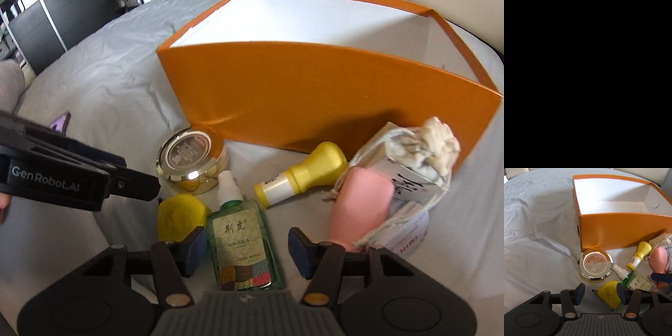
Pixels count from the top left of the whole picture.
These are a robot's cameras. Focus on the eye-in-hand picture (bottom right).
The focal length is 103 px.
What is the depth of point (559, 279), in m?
0.205
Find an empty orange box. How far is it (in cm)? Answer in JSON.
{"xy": [628, 229], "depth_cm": 19.3}
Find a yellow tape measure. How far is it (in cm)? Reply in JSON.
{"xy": [610, 297], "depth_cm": 19.3}
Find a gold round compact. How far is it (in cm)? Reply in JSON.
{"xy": [595, 266], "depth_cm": 20.8}
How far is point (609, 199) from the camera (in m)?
0.331
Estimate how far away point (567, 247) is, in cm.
24.0
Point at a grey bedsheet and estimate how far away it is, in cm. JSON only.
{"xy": [531, 230], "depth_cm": 25.1}
